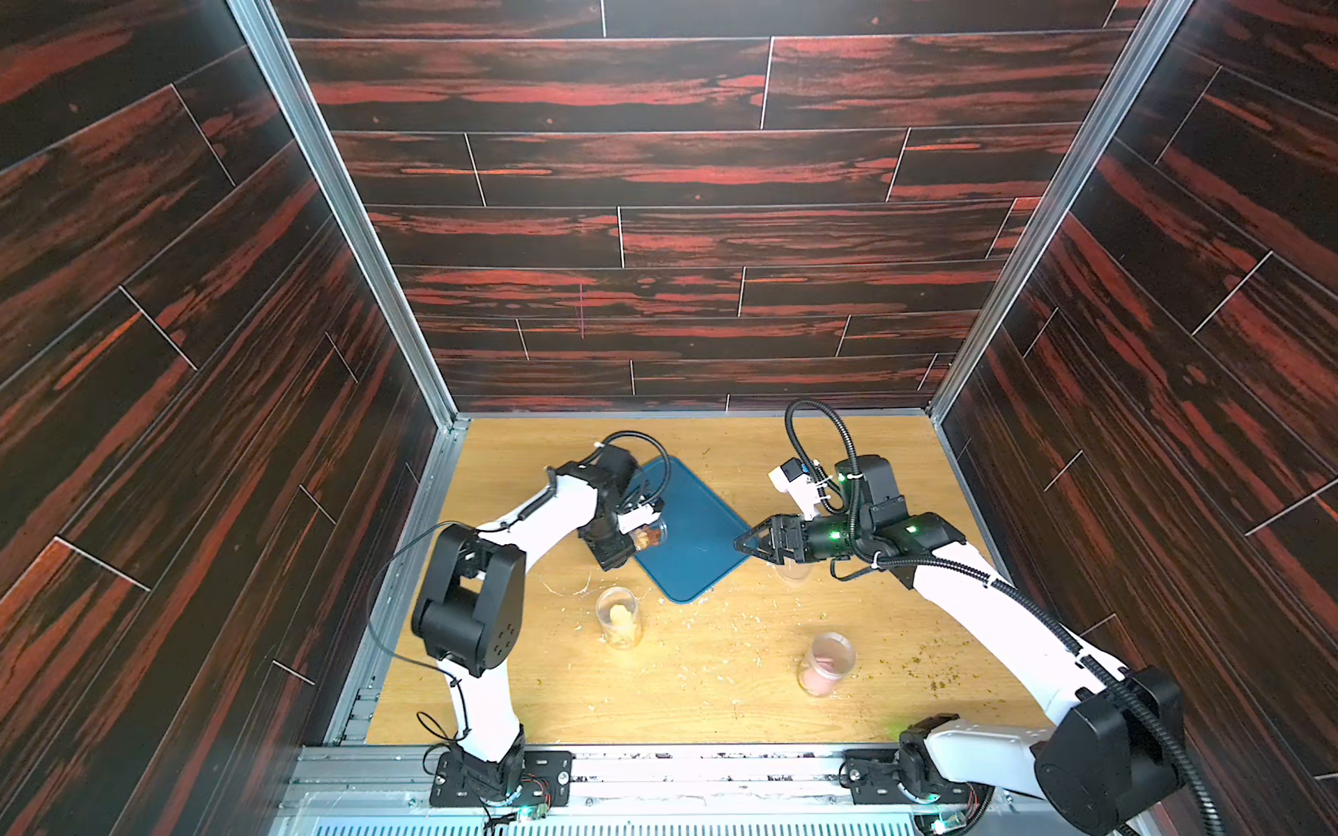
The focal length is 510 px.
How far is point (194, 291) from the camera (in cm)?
59.7
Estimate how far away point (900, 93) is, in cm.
74.2
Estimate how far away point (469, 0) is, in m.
0.668
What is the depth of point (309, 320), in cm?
78.8
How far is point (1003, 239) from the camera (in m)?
0.924
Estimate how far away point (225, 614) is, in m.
0.648
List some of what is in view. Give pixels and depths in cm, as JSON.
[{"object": "aluminium front rail", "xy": [624, 789], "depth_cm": 75.1}, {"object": "clear jar with yellow cookies", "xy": [618, 609], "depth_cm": 86.2}]
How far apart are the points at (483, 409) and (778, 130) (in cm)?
87.6
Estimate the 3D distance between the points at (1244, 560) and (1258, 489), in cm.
8.4
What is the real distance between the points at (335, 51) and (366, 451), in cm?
61.5
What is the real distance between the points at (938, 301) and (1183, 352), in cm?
43.0
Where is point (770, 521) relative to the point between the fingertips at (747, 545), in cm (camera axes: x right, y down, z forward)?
1.7, -4.5, -8.7
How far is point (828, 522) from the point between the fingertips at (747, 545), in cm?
13.4
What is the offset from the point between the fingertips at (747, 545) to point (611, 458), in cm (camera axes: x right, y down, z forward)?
-20.6, -13.1, 1.7
